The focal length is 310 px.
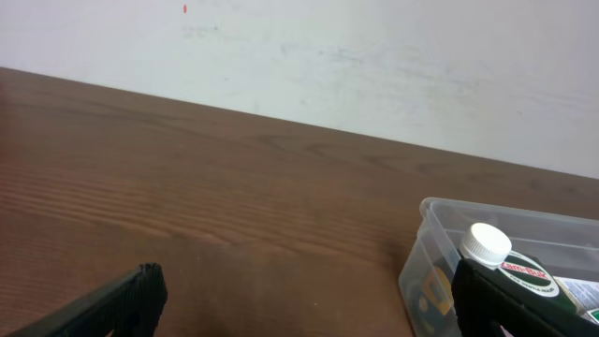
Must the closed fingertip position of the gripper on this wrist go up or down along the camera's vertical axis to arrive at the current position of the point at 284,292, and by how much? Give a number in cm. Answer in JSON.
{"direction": "down", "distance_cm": 8.1}

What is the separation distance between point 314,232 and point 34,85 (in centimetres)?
55.8

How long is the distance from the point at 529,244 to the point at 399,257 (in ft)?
0.44

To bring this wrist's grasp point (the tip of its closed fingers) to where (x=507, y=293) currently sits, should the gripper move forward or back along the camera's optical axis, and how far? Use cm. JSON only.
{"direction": "back", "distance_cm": 2.4}

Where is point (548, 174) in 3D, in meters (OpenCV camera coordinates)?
(0.515, 0.011, 0.628)

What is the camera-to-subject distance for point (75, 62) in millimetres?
543

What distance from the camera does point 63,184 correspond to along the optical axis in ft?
1.12

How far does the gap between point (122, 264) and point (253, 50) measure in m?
0.39

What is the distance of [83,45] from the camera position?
52.7cm

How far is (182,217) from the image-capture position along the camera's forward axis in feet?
1.10

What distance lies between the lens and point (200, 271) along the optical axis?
0.927 ft

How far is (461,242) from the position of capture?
226 millimetres

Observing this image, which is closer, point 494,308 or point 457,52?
point 494,308

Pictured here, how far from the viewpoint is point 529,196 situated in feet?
1.74

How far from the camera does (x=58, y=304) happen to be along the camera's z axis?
0.762 feet

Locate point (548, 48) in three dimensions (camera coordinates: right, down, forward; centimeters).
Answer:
(41.9, -20.5, 51.0)

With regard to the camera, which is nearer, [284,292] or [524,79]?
[284,292]

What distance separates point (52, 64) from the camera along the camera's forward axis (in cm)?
54.7

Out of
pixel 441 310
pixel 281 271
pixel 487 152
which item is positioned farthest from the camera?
pixel 487 152

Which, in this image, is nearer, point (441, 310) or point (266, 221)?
point (441, 310)

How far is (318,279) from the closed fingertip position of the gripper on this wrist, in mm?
221

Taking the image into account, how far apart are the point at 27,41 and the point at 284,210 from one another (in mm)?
554

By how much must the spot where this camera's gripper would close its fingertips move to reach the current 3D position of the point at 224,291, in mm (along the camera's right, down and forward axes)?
(-69, 75, 174)

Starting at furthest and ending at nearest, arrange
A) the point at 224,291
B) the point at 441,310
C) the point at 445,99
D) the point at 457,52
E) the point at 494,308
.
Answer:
the point at 445,99, the point at 457,52, the point at 224,291, the point at 441,310, the point at 494,308

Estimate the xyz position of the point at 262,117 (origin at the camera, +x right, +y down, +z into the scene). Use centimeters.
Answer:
(-7.8, -10.1, 59.6)

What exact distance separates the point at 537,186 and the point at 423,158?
0.731 ft

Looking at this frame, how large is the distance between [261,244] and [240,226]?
0.04 metres
